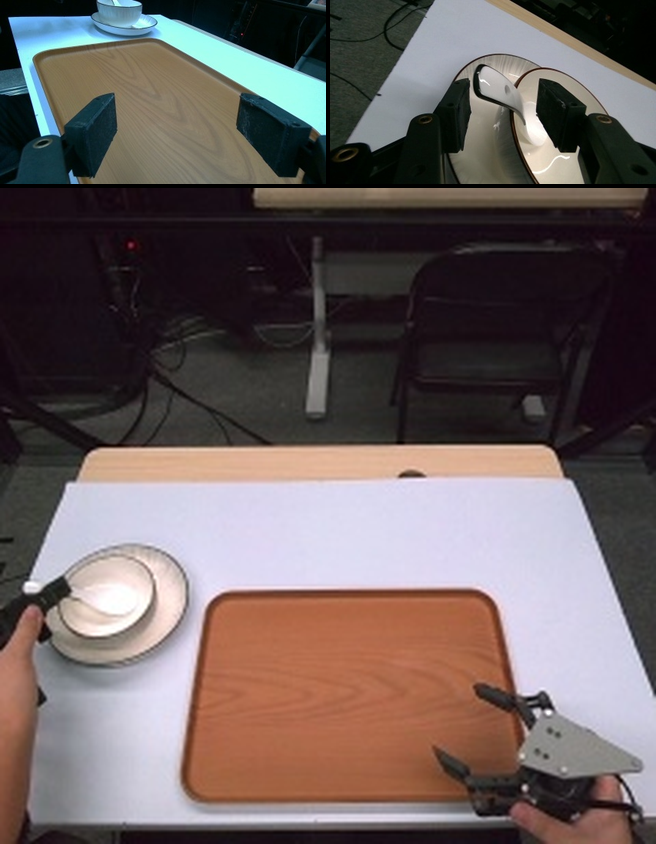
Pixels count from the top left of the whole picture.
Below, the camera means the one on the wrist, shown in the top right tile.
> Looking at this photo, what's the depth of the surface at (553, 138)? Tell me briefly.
I'd say 89 mm.
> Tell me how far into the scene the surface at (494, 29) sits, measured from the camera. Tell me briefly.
Its depth is about 274 mm.
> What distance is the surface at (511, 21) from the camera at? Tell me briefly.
313 mm, roughly.
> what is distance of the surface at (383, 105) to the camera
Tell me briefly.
Somewhere near 143 mm.
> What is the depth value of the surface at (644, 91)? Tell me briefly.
That's 433 mm.
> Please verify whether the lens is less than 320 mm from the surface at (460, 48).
Yes
